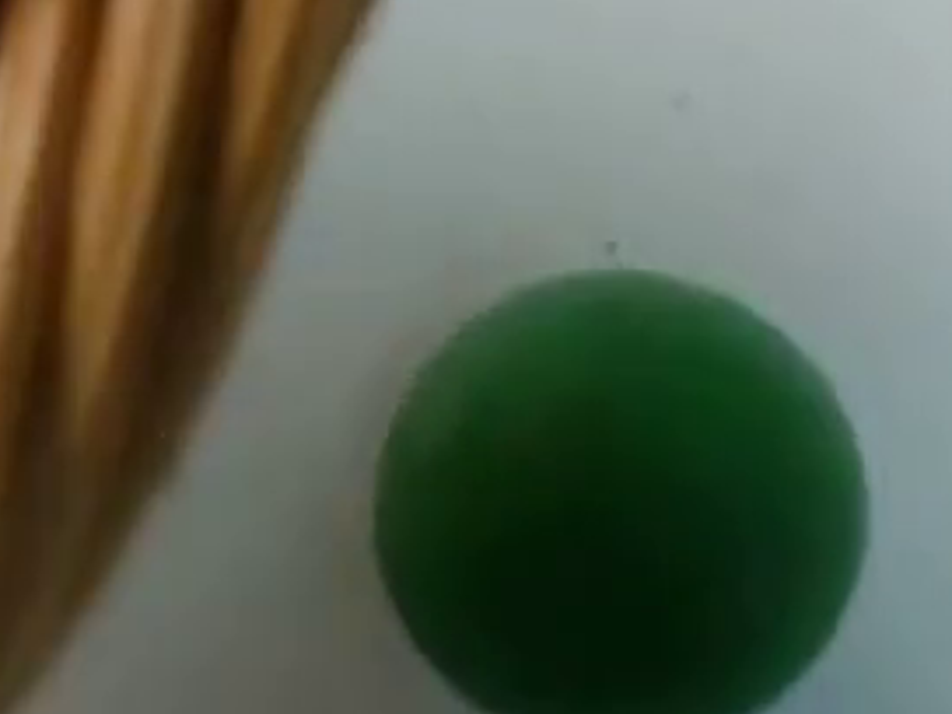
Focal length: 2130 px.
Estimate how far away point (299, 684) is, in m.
0.217
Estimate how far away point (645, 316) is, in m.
0.190
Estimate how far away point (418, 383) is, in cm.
19.3
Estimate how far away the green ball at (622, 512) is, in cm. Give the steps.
Actual span: about 4.4 cm
Opposite edges: (404, 404), (839, 621)
Span in pixels = sqrt((839 - 404)^2 + (621 - 404)^2) = 486 px
Distance from the camera = focal length * actual span / span in pixels = 2130 * 4.4 / 486 = 19.3 cm
